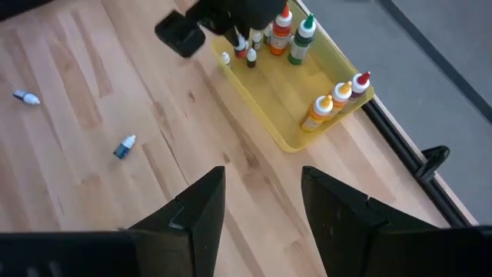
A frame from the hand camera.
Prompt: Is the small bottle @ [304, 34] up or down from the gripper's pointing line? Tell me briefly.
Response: It's up in the gripper's frame.

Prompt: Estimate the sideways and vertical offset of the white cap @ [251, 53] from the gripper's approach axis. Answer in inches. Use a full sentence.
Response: It's 0.1 in right and 1.4 in up in the gripper's frame.

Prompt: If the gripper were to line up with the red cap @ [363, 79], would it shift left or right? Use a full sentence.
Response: For alignment with the red cap @ [363, 79], the direction of travel is right.

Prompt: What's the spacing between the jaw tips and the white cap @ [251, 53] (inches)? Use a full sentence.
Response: The gap between the jaw tips and the white cap @ [251, 53] is about 16.0 in.

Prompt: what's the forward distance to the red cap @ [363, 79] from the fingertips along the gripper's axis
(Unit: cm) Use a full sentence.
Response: For the fingertips to be even with the red cap @ [363, 79], the arm must advance 30.2 cm.

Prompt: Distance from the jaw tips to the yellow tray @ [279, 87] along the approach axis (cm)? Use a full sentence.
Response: Ignoring sideways offset, the yellow tray @ [279, 87] is ahead of the fingertips along the gripper's pointing direction by 40.7 cm.

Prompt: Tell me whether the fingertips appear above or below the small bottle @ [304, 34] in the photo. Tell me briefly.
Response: The fingertips appear below the small bottle @ [304, 34] in the photo.

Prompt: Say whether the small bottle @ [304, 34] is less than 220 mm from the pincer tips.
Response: nope

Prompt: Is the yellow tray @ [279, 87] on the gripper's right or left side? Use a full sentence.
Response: The lateral correction needed for the yellow tray @ [279, 87] is to the right.

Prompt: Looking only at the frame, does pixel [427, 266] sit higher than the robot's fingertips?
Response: Nope.

